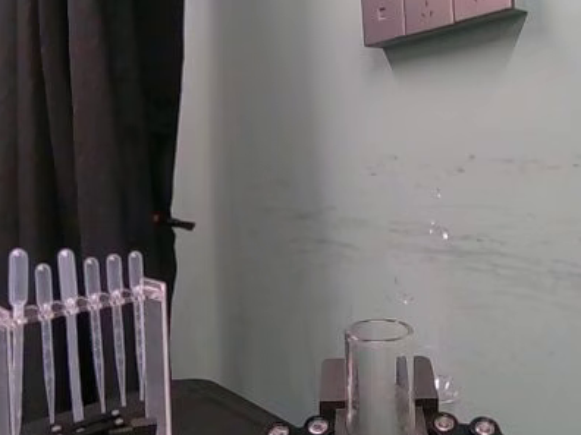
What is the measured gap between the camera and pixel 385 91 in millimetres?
913

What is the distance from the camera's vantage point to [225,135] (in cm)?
133.2

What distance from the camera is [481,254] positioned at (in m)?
0.798

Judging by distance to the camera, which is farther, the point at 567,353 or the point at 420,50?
the point at 420,50

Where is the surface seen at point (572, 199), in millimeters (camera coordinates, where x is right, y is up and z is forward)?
(346, 21, 680)

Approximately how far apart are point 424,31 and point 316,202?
1.327 ft

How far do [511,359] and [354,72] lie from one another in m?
0.517

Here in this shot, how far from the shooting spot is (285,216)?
1.171 m

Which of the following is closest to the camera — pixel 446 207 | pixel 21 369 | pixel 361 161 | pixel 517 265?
pixel 21 369

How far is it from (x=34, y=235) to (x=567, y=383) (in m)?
0.894

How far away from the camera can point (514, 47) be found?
0.718 metres

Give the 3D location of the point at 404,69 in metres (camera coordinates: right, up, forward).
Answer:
(0.177, 0.231, 0.876)

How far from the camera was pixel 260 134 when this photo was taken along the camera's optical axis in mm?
1215

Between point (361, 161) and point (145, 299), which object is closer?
point (145, 299)

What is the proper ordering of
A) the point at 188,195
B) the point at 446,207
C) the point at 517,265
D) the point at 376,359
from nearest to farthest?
1. the point at 376,359
2. the point at 517,265
3. the point at 446,207
4. the point at 188,195

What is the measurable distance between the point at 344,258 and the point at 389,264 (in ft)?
0.366

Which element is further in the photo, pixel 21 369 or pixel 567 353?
pixel 567 353

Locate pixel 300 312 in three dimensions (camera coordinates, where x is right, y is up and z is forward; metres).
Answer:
(0.021, -0.187, 1.167)

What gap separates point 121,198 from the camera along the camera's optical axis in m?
1.003

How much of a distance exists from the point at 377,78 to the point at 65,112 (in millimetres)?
547

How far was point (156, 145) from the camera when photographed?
1.248m

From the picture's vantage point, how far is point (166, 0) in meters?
1.228

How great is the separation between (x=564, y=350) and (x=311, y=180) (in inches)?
21.28
